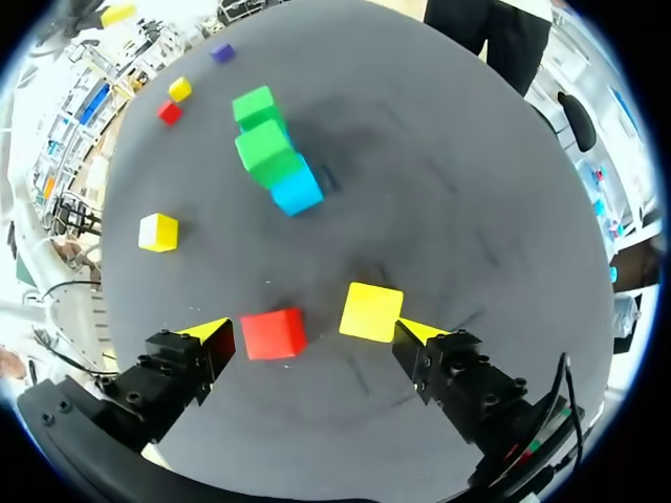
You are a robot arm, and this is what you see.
distance the spot at (320, 375) and the red cube at (274, 333)
[inches] -> ~2 inches
Depth check: which is nearer the camera, the spot at (336, 158) or the red cube at (274, 333)? -> The red cube at (274, 333)
Between the spot at (300, 107) and the spot at (138, 319), what's the distance in inches? -> ~12 inches
Which object, the spot at (320, 375) or the spot at (148, 309), has more distance to the camera? -> The spot at (148, 309)
